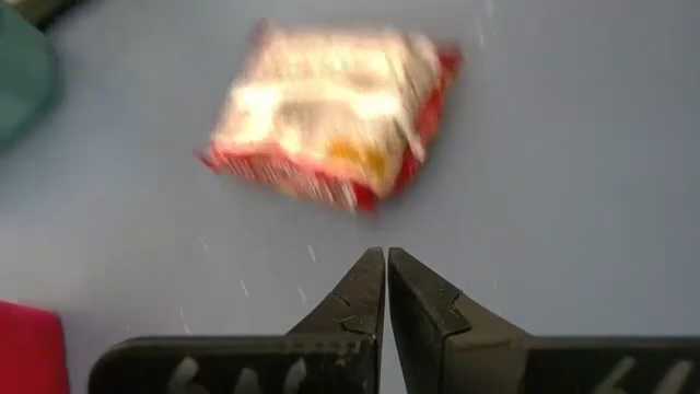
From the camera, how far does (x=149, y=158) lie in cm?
27.3

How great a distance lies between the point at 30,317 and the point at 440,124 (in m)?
0.285

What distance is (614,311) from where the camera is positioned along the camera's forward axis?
0.500ft

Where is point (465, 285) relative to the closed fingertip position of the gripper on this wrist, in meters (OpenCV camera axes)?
(0.045, 0.023, 0.065)

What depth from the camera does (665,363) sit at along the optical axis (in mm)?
35

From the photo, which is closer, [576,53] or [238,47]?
[576,53]

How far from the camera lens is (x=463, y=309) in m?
0.067

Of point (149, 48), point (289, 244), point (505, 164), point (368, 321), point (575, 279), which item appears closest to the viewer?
point (368, 321)

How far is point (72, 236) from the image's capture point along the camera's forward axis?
270 millimetres

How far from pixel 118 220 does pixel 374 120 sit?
211mm

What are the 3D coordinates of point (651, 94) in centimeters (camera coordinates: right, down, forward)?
(15.1, -5.4, 17.8)

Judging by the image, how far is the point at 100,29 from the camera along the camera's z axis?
0.358 m

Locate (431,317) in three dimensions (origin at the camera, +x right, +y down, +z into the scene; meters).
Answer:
(0.014, 0.021, 0.064)

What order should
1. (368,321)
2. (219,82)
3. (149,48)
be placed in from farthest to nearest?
(149,48) → (219,82) → (368,321)

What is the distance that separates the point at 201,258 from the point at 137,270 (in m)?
0.053

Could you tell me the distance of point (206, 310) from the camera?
0.702 ft

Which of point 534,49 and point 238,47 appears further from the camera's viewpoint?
point 238,47

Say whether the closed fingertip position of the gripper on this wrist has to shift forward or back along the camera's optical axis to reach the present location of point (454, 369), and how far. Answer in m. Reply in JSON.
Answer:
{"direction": "back", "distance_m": 0.056}

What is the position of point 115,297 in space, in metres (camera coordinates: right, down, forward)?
(-0.161, 0.066, 0.238)

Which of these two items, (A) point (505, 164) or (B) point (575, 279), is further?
(A) point (505, 164)

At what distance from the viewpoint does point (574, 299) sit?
6.24 inches

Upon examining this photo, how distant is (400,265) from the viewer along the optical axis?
89 millimetres

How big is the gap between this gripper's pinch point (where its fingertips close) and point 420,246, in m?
0.082

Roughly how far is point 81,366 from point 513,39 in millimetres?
342

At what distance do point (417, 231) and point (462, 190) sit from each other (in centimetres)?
3.3

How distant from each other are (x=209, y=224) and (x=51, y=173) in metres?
0.184

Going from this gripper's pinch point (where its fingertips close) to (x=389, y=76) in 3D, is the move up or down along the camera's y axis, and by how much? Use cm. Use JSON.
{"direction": "up", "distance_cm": 8.2}
